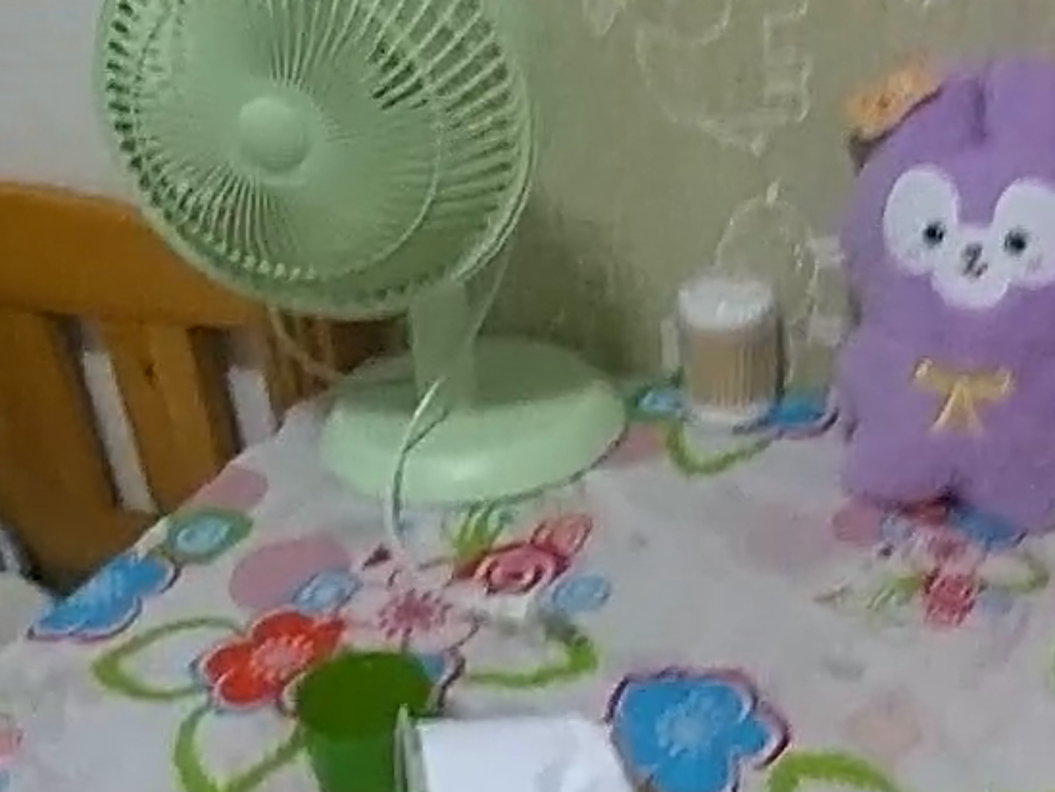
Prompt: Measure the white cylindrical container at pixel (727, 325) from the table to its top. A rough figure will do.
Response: 72 millimetres

